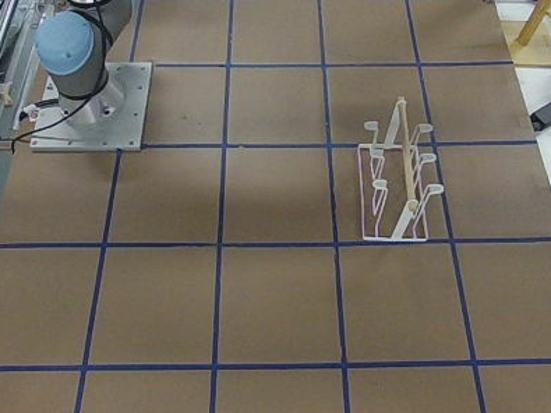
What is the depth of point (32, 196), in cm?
111.9
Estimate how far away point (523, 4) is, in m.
1.500
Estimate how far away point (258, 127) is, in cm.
120.7
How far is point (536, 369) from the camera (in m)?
0.938
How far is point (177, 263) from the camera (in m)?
1.046
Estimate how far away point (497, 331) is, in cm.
97.2
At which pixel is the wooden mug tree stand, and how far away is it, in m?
(530, 41), 1.410 m
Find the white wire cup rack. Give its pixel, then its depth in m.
(395, 193), 1.115 m
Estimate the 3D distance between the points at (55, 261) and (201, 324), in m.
0.332
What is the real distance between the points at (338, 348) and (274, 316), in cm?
13.4
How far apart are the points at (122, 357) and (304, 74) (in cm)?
76.2
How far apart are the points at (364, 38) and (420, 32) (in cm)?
14.8
